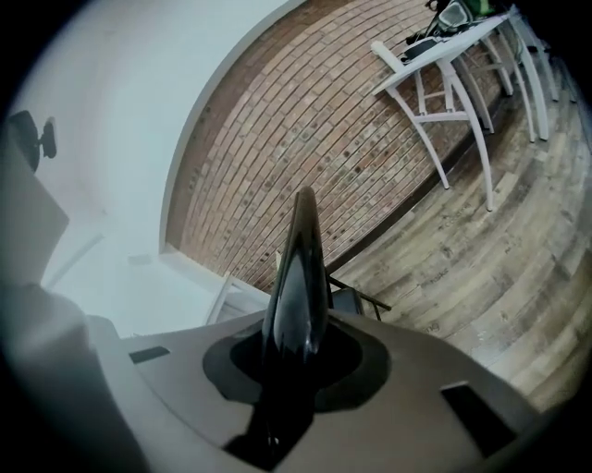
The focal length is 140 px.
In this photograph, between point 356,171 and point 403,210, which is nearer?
point 356,171

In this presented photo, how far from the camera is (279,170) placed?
2.473ft

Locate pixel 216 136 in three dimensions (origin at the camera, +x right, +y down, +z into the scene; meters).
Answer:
(-0.479, -0.599, 0.638)

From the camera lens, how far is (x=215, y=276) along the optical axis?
1260 millimetres

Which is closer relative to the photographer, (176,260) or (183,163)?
(183,163)

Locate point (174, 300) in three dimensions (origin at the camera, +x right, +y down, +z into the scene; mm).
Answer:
(-1051, 526, 886)

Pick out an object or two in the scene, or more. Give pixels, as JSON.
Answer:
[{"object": "backrest", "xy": [298, 269]}]

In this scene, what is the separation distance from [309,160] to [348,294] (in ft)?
2.274

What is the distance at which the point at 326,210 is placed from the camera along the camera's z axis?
879 mm

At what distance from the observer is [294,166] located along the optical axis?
29.14 inches

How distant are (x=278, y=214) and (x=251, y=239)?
0.308 meters

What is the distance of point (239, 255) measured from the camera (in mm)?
1120

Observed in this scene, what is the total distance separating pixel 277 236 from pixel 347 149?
72.1 cm

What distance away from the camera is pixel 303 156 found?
70.7 centimetres

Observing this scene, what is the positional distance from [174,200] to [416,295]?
1.681 metres

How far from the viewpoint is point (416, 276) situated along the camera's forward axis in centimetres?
58.7

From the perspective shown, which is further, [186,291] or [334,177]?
[186,291]

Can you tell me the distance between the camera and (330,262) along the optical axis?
1123 millimetres
